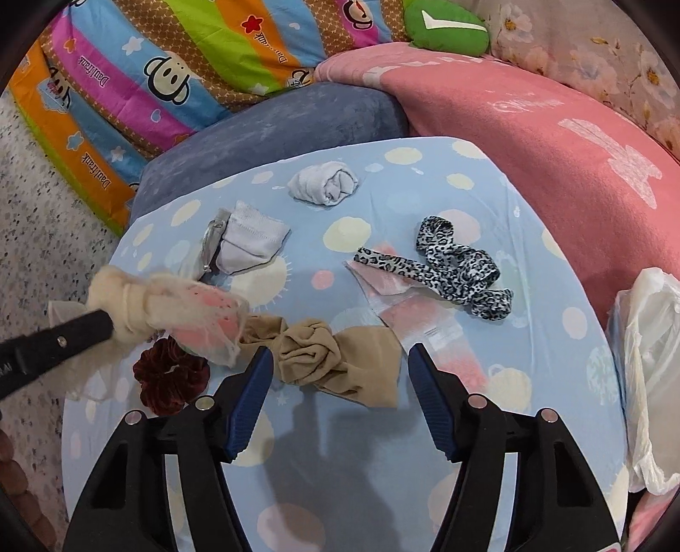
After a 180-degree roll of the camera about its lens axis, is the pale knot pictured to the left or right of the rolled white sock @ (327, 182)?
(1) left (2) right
(2)
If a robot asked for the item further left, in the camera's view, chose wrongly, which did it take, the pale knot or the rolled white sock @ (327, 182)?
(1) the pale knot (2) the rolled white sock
(2)
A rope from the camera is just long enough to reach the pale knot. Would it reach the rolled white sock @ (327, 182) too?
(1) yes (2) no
(2)
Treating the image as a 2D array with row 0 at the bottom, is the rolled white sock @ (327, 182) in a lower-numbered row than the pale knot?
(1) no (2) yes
(1)
